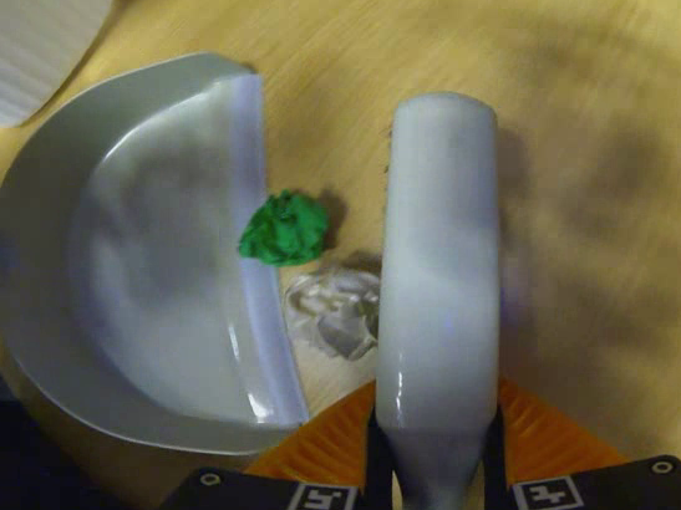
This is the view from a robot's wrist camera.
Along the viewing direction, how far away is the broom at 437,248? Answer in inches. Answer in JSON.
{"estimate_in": 4.4}
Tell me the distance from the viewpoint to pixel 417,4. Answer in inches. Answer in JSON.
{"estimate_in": 7.3}
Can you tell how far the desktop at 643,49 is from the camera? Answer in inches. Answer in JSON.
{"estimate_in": 5.6}
